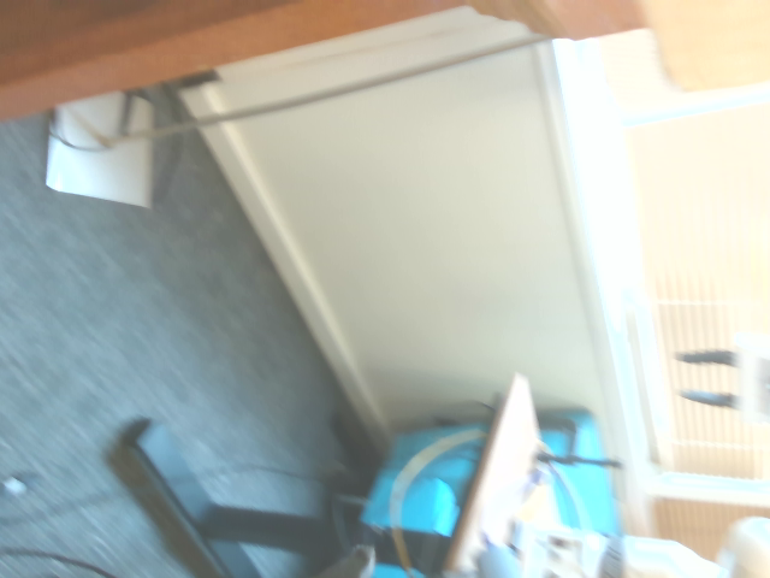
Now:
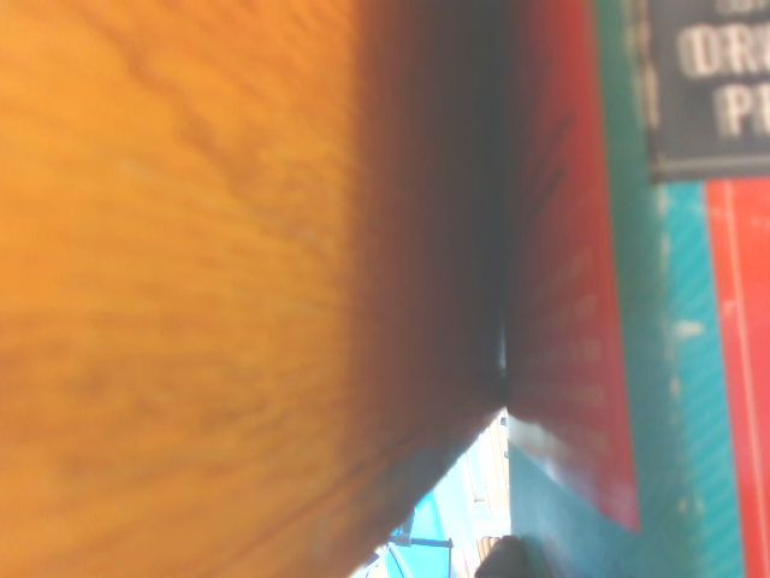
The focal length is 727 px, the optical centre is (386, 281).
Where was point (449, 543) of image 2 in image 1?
[624, 467]
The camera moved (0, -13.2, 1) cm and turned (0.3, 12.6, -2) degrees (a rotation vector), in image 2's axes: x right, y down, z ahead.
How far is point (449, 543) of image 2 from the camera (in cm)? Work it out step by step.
Same point in image 1: (624, 467)
Lens distortion: small
Without the rotation = (624, 467) rotated by (-0.3, -12.6, 2) degrees = (450, 468)
Disparity in y = 468 - 543 = -75 px
Pixels from centre = 468 - 281 = 187 px
Depth = (focal length * move down - pixels from centre * move ahead) / disparity = (727 * (-13.2) - 187 * 1) / (-75) = (-9596.4 - 187) / (-75) = -9783.4 / (-75) = 130.4 cm
